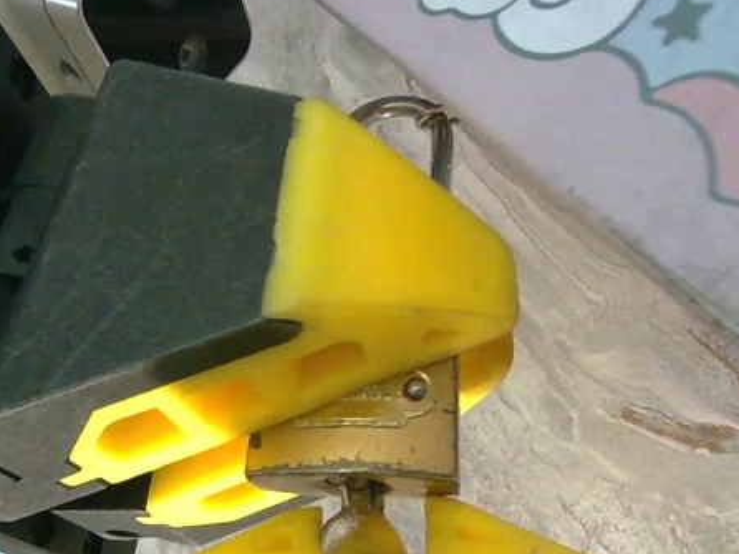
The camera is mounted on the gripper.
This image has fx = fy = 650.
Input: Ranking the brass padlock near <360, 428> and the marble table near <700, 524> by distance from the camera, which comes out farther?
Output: marble table
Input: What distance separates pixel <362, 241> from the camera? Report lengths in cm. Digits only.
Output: 7.9
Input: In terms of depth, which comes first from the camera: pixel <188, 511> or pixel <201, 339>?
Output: pixel <201, 339>
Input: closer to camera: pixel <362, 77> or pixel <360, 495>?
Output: pixel <360, 495>
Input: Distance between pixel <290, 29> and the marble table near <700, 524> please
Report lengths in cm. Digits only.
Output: 22.9
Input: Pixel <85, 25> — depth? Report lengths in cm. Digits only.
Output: 12.2
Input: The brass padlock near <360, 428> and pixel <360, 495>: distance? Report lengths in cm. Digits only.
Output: 1.0
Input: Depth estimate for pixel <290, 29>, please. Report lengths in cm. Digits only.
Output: 26.8
